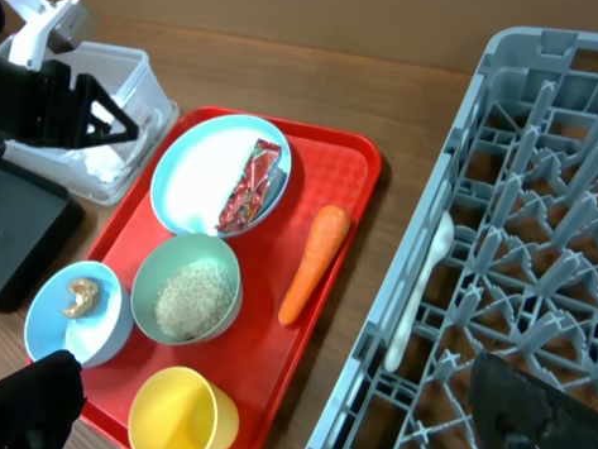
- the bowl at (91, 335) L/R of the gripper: left
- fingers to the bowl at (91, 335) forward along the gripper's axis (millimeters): 290
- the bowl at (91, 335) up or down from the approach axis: down
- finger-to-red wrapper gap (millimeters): 383
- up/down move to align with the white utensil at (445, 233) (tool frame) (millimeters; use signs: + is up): -94
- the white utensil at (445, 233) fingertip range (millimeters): 323
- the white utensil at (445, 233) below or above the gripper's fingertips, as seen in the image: above
